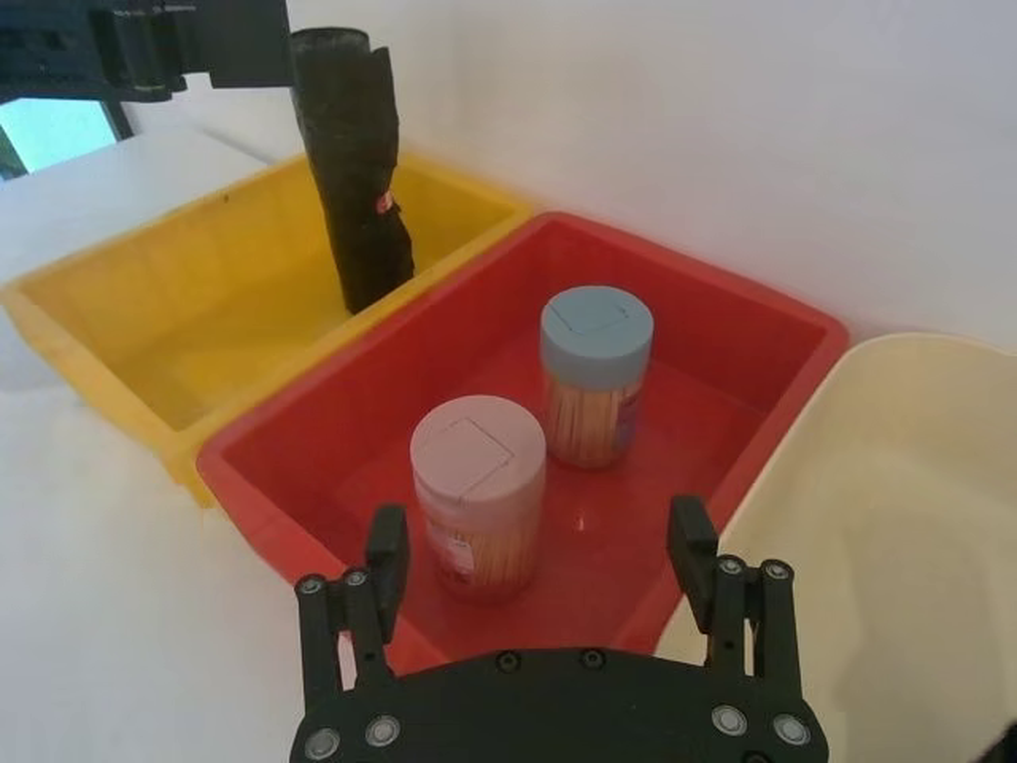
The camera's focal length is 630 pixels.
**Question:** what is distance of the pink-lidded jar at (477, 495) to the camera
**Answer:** 212 mm

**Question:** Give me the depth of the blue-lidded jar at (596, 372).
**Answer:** 266 mm

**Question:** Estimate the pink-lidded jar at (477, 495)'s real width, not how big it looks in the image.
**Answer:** 46 mm

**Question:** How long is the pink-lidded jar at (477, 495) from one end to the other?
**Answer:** 82 mm

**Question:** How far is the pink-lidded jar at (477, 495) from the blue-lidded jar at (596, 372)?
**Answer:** 83 mm

